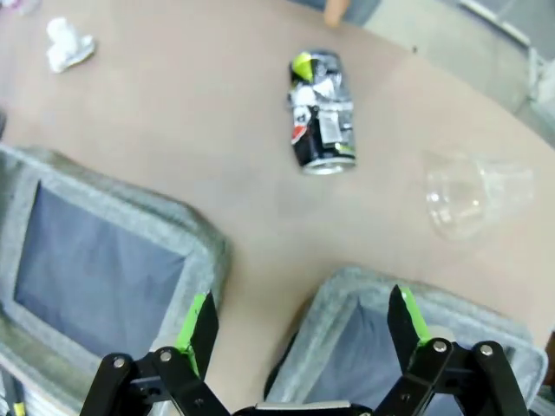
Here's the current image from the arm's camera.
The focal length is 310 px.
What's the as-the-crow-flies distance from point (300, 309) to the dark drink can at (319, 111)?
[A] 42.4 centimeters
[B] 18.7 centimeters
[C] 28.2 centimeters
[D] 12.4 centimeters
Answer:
[B] 18.7 centimeters
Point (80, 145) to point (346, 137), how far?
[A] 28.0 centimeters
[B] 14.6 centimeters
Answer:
[A] 28.0 centimeters
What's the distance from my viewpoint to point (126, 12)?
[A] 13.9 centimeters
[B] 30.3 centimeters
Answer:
[B] 30.3 centimeters
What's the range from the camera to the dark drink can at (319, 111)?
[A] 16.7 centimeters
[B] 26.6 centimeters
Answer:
[B] 26.6 centimeters
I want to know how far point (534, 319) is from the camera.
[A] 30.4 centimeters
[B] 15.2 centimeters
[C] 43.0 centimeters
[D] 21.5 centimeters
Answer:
[A] 30.4 centimeters
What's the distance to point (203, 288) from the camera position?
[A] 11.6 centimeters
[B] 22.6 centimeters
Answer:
[B] 22.6 centimeters
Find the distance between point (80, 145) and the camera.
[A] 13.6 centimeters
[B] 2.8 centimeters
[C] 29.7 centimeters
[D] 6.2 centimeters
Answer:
[C] 29.7 centimeters
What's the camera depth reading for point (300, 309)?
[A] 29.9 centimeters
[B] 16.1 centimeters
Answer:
[A] 29.9 centimeters
